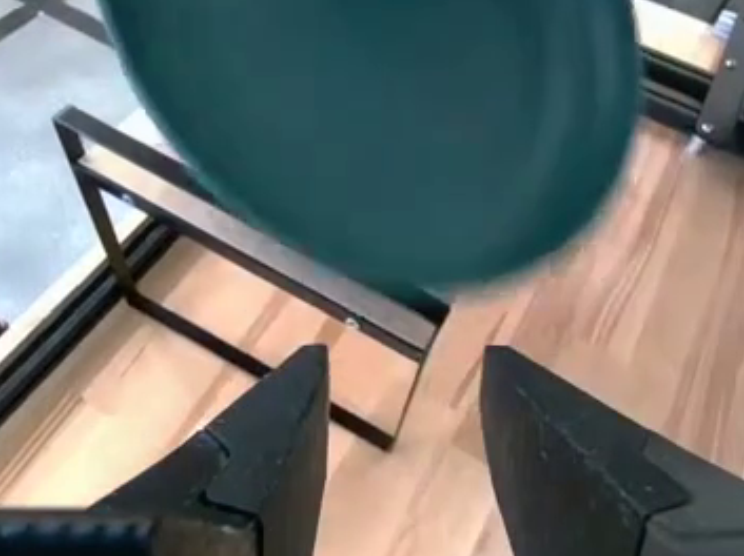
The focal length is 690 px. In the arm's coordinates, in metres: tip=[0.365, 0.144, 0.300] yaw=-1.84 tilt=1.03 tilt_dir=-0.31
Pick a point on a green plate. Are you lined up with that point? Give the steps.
Green plate: at (372, 64)
Where the gripper would land if lowered vertically: below the picture
Error right in the picture ≈ -0.001 m
Error up in the picture ≈ 0.146 m
Picture right, in the arm's axes = (cos(yaw), sin(yaw)) = (cos(-1.84), sin(-1.84)) = (-0.266, -0.964)
Picture up, in the arm's axes = (-sin(yaw), cos(yaw)) = (0.964, -0.266)
Move = error right × picture right + error up × picture up = -0.001 × (-0.266, -0.964) + 0.146 × (0.964, -0.266) = (0.141, -0.038) m
Goal = tip + move = (0.365, 0.144) + (0.141, -0.038) = (0.506, 0.106) m
Distance to move = √(0.141² + (-0.038)²) = 0.146 m
Lined up (within 0.02 m)? 0.146 ≥ 0.02, so no
